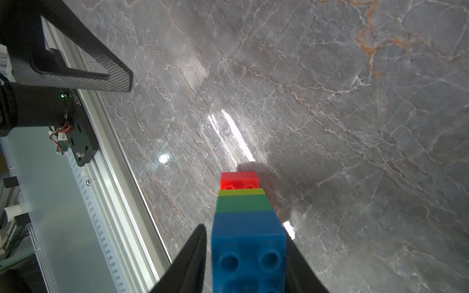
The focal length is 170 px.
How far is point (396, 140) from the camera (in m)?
0.11
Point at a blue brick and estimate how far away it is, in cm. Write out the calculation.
Position in the image: (248, 234)
Opposite edges: (211, 251), (285, 251)
Span in the image = 285 - 211 = 74 px
True span ≈ 3.2 cm
Depth = focal length × true span / span in the image = 170 × 3.2 / 74 = 7.4 cm
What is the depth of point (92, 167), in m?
0.29
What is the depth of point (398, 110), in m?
0.10
